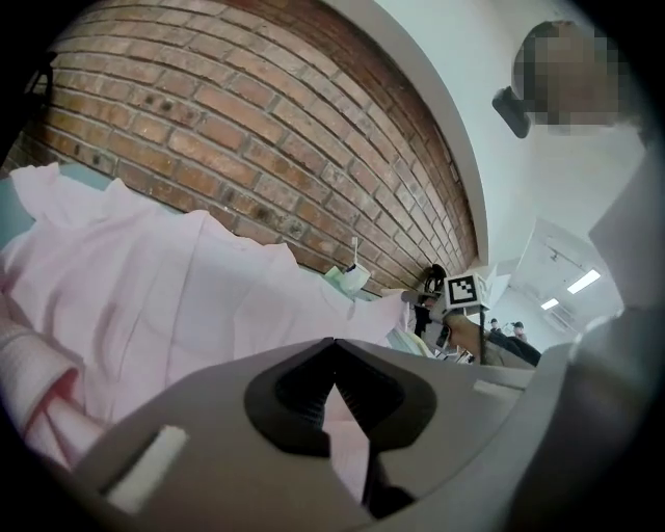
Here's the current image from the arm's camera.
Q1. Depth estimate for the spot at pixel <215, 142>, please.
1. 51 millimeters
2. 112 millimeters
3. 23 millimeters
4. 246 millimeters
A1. 4

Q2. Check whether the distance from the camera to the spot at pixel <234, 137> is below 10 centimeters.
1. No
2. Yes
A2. 1

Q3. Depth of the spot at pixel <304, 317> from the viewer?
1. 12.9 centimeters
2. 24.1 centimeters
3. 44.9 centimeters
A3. 2

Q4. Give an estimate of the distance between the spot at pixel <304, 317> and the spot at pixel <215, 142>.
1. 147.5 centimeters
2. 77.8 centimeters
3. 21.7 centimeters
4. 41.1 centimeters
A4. 4

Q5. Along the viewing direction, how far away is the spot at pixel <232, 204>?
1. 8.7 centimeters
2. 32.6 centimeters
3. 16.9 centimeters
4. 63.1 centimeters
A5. 2

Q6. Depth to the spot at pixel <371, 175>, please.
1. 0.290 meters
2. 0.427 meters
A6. 2

